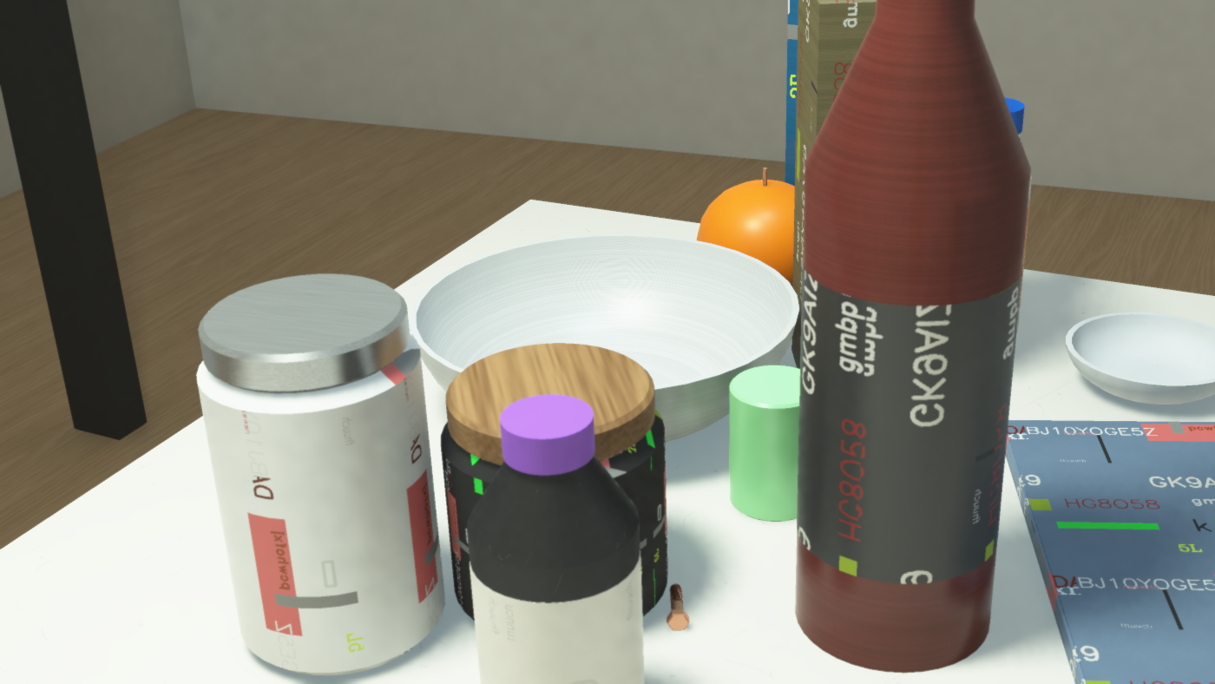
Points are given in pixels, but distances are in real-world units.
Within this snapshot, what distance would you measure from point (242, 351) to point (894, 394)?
224 mm

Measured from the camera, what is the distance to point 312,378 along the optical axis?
51.1cm

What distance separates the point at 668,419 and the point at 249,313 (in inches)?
8.06

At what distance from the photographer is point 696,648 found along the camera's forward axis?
1.885 feet

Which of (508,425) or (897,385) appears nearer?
(508,425)

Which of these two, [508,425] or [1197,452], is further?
[1197,452]

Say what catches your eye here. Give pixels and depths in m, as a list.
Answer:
- bowl [619, 309]: 0.813 m

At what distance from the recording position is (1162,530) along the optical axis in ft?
2.034

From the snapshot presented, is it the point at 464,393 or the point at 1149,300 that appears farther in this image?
the point at 1149,300

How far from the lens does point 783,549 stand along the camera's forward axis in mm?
634

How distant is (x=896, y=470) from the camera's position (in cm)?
52.0

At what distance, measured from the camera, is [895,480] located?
0.522 metres

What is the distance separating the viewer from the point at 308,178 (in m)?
3.752

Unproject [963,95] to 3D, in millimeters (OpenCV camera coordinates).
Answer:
(114, -79, 477)

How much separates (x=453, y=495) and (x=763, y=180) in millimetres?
338

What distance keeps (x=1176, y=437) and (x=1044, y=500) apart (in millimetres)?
90

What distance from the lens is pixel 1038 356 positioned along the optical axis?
0.791 metres

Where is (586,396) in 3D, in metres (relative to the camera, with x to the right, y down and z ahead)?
(-0.008, 0.021, 0.564)
